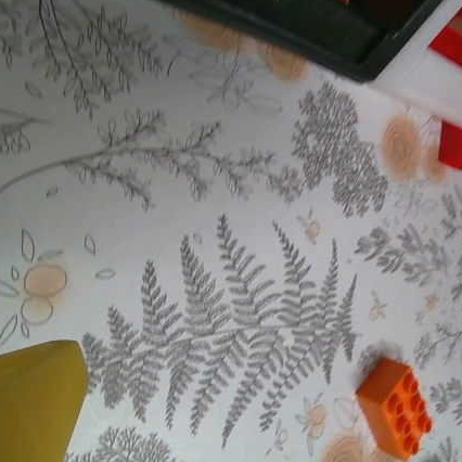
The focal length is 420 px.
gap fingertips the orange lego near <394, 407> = 169 millimetres.
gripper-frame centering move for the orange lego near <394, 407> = 58 millimetres to the right, then 131 millimetres down.
